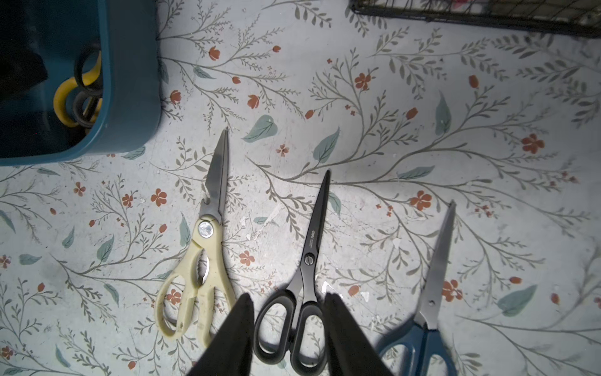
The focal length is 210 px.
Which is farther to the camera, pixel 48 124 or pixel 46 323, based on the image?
pixel 46 323

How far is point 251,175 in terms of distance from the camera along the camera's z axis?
198mm

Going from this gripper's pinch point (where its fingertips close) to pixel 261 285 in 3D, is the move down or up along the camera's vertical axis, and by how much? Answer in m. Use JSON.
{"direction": "down", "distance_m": 0.041}

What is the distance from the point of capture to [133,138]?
0.176 meters

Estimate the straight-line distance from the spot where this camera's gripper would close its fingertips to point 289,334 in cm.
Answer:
12.8

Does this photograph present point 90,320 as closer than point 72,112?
No

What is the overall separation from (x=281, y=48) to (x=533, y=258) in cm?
26.7

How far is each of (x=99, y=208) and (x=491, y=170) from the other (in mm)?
371

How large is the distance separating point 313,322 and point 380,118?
0.184m

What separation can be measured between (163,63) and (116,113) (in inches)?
3.28

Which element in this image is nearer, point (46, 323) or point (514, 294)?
point (514, 294)

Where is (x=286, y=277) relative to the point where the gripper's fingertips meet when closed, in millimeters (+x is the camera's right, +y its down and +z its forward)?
(-5, 32, 105)

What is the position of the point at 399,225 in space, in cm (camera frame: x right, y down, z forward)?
(9.5, 3.3, 18.4)

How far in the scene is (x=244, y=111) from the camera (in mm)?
195

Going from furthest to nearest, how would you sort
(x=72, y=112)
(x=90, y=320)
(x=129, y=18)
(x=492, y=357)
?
(x=90, y=320), (x=72, y=112), (x=492, y=357), (x=129, y=18)

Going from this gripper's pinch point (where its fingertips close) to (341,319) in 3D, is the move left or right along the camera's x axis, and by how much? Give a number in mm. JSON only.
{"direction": "right", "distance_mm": 18}

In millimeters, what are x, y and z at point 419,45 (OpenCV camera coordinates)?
(106, -107, 173)

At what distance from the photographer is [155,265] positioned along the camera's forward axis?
21.7cm

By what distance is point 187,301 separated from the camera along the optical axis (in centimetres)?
20.3

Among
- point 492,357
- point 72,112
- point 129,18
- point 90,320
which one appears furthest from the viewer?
point 90,320

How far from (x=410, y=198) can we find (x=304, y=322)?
5.52 inches

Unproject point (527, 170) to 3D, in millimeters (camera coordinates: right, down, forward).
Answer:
(190, -10, 168)

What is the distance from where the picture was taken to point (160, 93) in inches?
8.06

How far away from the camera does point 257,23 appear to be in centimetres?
18.9

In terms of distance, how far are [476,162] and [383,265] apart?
0.111m

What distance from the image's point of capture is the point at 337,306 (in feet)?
0.269

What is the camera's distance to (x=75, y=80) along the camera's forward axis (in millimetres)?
184
